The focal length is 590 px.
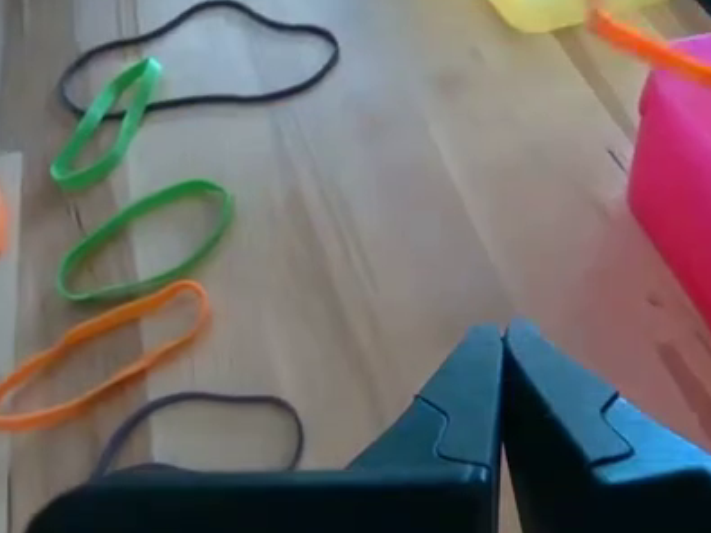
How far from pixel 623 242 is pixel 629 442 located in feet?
0.622

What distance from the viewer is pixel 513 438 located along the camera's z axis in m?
0.084

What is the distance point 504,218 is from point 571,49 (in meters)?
0.119

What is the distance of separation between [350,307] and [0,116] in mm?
198

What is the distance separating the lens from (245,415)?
0.209 m

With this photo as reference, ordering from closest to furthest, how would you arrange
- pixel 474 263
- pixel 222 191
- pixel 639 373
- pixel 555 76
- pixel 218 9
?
1. pixel 639 373
2. pixel 474 263
3. pixel 222 191
4. pixel 555 76
5. pixel 218 9

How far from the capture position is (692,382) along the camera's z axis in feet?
0.640

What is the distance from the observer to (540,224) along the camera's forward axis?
0.779 ft

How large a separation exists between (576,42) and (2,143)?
28.2 centimetres

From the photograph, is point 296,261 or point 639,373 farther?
point 296,261

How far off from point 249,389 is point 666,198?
0.167 metres

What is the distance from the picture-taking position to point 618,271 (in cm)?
22.2

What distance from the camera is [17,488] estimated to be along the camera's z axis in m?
0.205

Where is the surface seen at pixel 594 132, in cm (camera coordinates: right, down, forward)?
(11.3, -6.3, 26.1)

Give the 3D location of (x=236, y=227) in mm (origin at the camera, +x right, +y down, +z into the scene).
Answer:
(-47, -16, 252)

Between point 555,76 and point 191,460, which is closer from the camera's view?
point 191,460

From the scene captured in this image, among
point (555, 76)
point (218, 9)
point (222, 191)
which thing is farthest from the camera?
point (218, 9)

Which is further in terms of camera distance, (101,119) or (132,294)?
(101,119)

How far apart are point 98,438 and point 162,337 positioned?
1.52 inches

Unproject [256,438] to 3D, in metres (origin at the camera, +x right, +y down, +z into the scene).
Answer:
(-0.032, 0.057, 0.205)

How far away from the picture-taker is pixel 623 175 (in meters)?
0.246

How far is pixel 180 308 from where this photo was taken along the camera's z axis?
0.768 ft

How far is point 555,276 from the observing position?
224 mm
